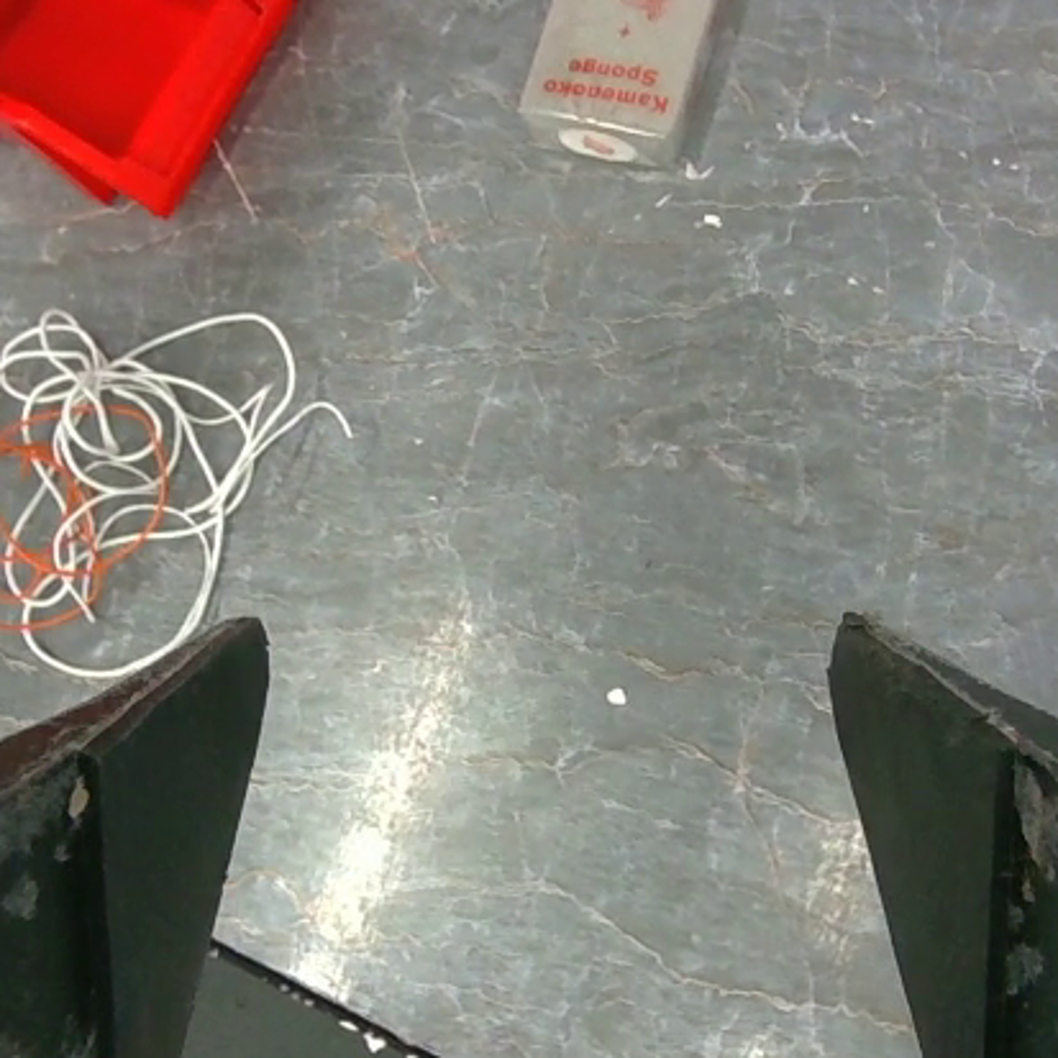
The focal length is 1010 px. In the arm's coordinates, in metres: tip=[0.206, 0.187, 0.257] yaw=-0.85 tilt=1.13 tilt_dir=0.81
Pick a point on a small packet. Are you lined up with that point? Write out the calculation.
Small packet: at (618, 67)
Spot straight below the gripper: (671, 722)
Error right in the picture ≈ -0.009 m
Error up in the picture ≈ 0.267 m
Picture right, in the arm's axes = (cos(yaw), sin(yaw)) = (cos(-0.85), sin(-0.85)) = (0.660, -0.751)
Picture up, in the arm's axes = (-sin(yaw), cos(yaw)) = (0.751, 0.660)
Move = error right × picture right + error up × picture up = -0.009 × (0.660, -0.751) + 0.267 × (0.751, 0.660) = (0.195, 0.183) m
New position = tip + move = (0.206, 0.187) + (0.195, 0.183) = (0.401, 0.370) m
Length of the move = √(0.195² + 0.183²) = 0.267 m
Lined up (within 0.02 m)? 0.267 ≥ 0.02, so no
